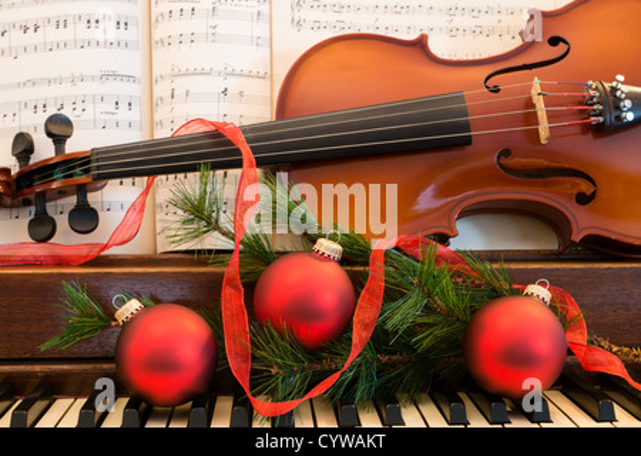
Is the matte red bauble seen at [514, 345] or the violin bridge seen at [540, 111] the nearer one?
Should be the matte red bauble.
Distance of the black piano key seen at [589, 398] from the lens?
Approximately 45 centimetres.
What's the distance from my viewpoint to the piano key seen at [573, 411]?
It's 45 centimetres away.
Find the real distance, not the image one, between the violin bridge seen at [540, 111] and the black piano key seen at [589, 398].
Approximately 21 centimetres.
Is the tuning peg seen at [42, 221] less than 70 centimetres out from the lens?
yes
What's the depth of the violin string seen at [419, 111] in this frame?
The camera is 52 centimetres from the violin string seen at [419, 111].
Please compute the straight-line distance between the matte red bauble seen at [514, 345] and the tuning peg seen at [42, 221].
Somewhere around 37 centimetres.
